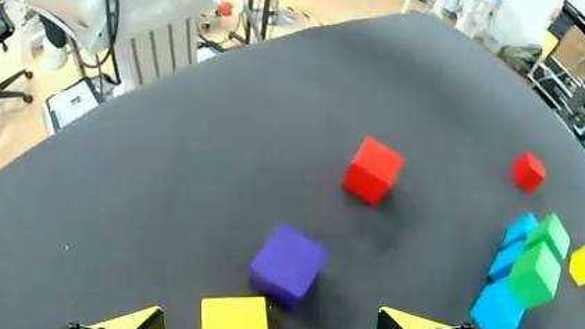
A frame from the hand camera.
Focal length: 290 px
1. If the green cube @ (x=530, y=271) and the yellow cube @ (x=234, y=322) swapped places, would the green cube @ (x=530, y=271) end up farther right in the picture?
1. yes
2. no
2.
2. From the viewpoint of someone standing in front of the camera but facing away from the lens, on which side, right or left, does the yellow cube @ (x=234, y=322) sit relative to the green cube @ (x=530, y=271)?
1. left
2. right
1.
